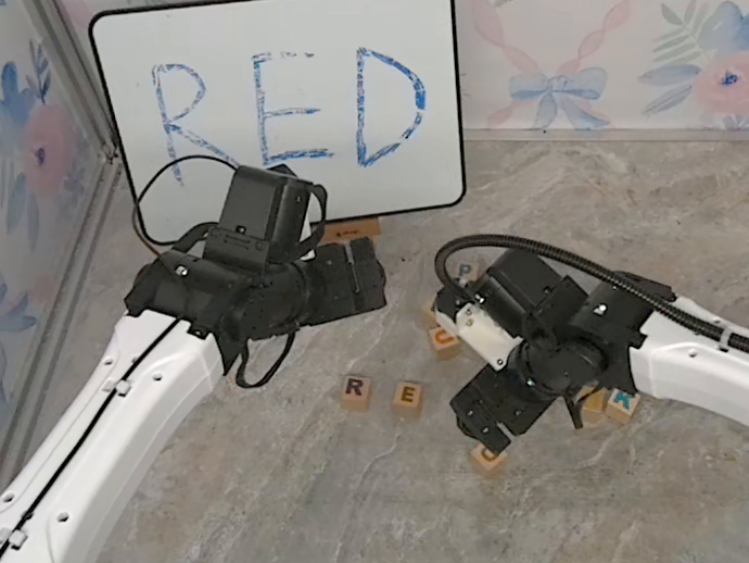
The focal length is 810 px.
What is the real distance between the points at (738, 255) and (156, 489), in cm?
78.9
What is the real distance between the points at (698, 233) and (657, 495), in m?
0.39
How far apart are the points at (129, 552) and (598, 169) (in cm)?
78.5
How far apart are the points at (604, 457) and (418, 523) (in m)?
0.22
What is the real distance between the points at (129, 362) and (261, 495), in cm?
44.9
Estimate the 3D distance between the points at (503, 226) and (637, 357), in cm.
56.8
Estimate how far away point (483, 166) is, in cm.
121.2
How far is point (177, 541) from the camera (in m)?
0.86
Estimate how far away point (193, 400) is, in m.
0.53
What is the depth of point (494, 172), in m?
1.20
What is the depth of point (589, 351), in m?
0.59
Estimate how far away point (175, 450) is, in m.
0.93
